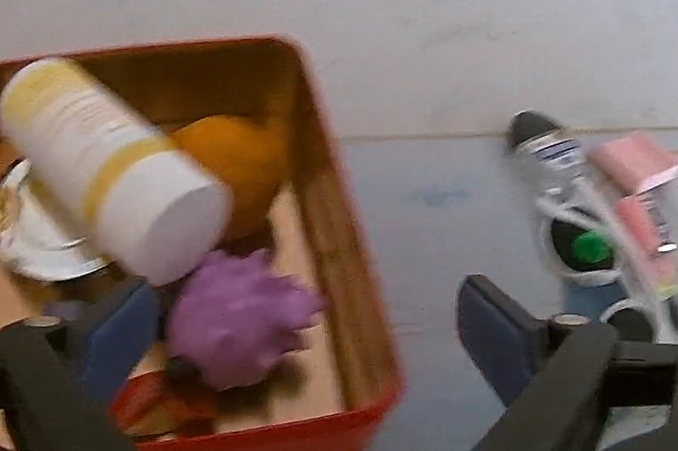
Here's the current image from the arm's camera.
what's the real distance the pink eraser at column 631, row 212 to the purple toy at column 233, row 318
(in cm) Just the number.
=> 22.1
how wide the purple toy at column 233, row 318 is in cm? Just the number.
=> 4.3
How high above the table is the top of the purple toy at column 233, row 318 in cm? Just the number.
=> 5.4
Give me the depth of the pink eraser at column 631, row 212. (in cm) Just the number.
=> 30.6
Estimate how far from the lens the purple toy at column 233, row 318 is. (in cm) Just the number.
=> 21.1
